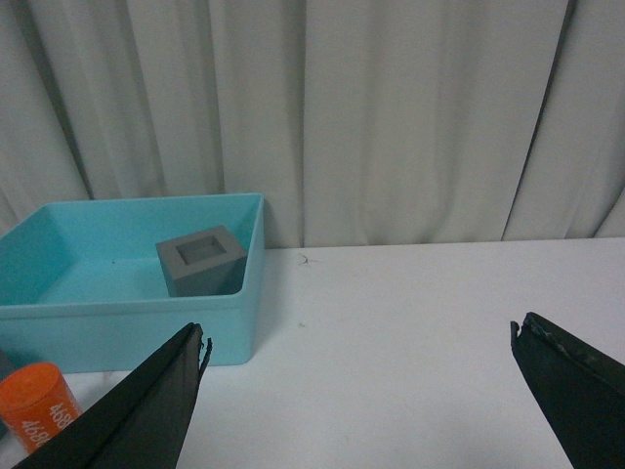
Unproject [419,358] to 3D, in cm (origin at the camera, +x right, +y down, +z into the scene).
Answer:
(11.9, 13.3, 43.4)

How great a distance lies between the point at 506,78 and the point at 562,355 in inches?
19.58

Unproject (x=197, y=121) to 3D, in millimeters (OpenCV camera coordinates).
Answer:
(-151, -154, 509)

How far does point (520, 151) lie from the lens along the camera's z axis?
21.18 inches

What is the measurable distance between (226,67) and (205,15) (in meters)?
0.06

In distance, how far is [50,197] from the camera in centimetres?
56.6

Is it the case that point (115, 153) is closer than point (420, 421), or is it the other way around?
point (420, 421)

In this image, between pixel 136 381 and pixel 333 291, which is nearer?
pixel 136 381

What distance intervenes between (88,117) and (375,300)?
457 millimetres

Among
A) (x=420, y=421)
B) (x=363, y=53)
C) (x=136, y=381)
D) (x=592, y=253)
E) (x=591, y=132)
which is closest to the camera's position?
(x=136, y=381)

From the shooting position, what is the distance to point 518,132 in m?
0.52

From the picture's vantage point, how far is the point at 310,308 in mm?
505

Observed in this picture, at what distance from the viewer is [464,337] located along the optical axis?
460 millimetres

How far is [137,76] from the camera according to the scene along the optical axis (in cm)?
49.0

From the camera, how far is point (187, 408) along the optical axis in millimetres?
91

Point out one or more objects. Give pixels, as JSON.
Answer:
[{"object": "box", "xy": [126, 293]}]

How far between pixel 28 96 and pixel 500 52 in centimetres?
58.9

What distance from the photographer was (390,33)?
464mm
